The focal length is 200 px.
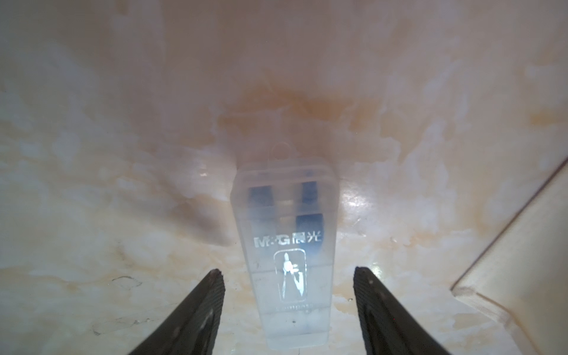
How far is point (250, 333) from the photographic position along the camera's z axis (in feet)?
0.489

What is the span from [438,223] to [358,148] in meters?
0.068

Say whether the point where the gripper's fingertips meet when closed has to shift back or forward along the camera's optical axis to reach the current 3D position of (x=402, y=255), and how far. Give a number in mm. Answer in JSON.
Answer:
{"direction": "forward", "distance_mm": 23}

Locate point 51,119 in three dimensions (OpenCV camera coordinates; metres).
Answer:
(-0.082, -0.017, 0.069)

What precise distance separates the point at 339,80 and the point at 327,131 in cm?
1.8

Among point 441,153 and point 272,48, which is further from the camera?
point 441,153

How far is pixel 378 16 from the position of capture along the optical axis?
0.061m

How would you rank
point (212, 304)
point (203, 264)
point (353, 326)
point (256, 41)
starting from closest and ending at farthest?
point (256, 41) → point (212, 304) → point (203, 264) → point (353, 326)

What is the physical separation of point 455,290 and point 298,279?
4.89 inches

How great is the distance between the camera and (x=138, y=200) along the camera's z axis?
3.39 inches

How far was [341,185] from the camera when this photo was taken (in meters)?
0.091

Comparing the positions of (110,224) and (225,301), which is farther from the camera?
(225,301)

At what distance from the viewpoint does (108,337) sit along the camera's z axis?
0.142 metres

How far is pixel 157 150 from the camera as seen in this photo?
0.077m

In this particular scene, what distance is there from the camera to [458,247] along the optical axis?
0.118m

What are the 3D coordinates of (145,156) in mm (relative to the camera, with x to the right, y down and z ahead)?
(-54, -5, 77)

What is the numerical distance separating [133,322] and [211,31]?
175 mm

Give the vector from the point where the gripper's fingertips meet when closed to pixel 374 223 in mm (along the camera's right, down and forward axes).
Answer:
(46, -25, 9)

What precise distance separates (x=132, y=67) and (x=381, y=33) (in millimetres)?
80

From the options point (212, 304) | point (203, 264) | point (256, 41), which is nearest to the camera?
point (256, 41)

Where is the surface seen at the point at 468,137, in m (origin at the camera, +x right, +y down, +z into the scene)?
(0.077, -0.013, 0.083)

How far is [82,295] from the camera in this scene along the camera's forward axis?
0.117 metres

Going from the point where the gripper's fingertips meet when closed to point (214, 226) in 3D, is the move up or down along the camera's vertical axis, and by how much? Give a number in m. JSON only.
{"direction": "up", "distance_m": 0.025}

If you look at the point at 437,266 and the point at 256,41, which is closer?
the point at 256,41

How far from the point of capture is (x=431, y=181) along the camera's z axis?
0.305 feet

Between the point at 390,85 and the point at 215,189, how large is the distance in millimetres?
79

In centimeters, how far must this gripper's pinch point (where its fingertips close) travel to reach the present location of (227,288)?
4.8
